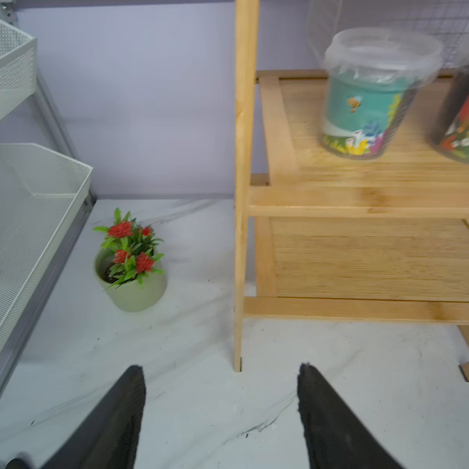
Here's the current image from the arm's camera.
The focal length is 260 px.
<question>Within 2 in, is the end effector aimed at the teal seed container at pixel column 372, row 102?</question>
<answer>no</answer>
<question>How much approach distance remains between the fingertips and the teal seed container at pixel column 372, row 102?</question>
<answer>0.127 m</answer>
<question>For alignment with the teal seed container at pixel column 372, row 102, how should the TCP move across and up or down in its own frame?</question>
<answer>right 0.097 m, then up 0.081 m</answer>
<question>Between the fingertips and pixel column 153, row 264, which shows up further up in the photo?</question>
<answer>pixel column 153, row 264</answer>
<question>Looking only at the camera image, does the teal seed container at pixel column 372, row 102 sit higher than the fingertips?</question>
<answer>yes</answer>
